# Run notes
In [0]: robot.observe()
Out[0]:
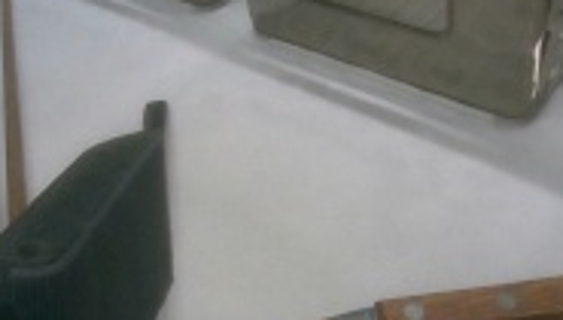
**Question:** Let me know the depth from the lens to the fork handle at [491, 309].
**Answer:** roughly 0.185 m

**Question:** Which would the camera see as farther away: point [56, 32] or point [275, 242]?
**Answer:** point [56, 32]

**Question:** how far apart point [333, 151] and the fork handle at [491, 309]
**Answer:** roughly 0.098 m

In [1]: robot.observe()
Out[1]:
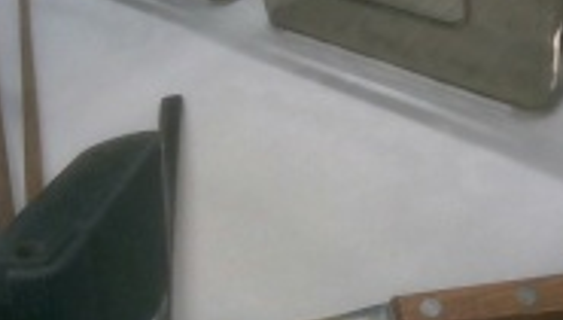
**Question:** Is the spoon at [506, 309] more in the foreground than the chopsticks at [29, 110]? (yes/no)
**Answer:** yes

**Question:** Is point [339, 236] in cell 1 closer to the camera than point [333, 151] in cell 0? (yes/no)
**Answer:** yes

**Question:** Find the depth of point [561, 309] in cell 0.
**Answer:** roughly 0.183 m

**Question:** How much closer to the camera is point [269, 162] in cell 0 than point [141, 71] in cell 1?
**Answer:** 0.060 m

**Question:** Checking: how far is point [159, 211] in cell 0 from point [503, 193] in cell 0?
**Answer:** roughly 0.164 m

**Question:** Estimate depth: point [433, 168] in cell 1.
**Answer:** roughly 0.241 m

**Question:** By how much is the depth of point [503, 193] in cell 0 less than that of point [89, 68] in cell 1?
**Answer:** 0.101 m

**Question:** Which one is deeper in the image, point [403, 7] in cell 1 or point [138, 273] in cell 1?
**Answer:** point [403, 7] in cell 1

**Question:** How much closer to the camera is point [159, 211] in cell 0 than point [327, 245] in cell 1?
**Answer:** 0.126 m

